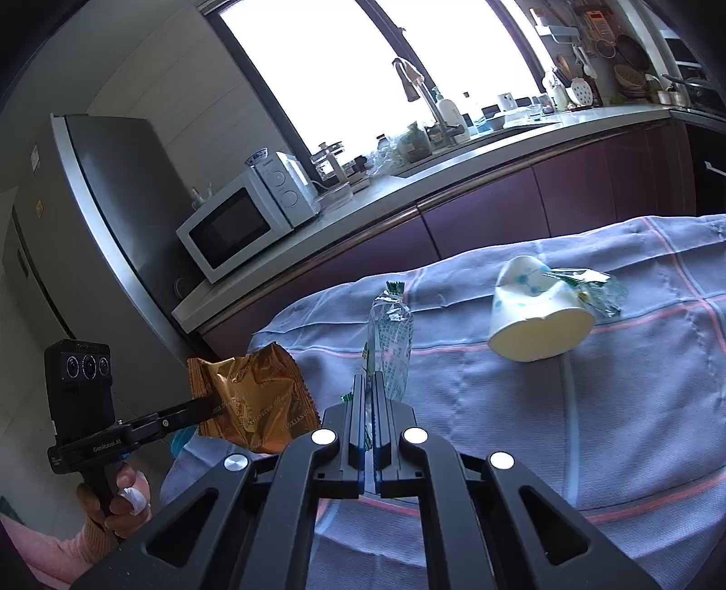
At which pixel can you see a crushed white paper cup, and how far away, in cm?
(536, 313), 17.1 cm

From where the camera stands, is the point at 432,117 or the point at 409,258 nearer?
the point at 409,258

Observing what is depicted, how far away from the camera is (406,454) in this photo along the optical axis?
0.075m

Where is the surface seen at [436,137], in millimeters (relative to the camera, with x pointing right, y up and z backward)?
(284, 704, -921)

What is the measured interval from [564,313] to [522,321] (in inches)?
1.31

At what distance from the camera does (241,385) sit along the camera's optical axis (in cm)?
18.6

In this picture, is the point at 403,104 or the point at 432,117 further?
the point at 403,104

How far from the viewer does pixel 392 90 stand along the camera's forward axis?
0.968m

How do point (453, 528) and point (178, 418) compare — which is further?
point (178, 418)

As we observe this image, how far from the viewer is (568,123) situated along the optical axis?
503mm

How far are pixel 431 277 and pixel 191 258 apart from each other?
948 millimetres

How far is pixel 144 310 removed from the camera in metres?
0.609

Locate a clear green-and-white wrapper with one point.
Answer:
[391,338]

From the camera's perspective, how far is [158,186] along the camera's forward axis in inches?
31.93

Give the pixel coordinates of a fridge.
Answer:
(82, 218)

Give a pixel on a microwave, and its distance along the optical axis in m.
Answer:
(245, 223), 0.781 m

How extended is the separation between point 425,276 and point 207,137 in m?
1.206

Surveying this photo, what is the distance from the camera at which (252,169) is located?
27.09 inches

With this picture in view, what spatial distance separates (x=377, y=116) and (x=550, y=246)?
1127 millimetres

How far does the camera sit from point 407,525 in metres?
0.140

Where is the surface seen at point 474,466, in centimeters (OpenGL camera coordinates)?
(3.3, -4.6, -7.1)
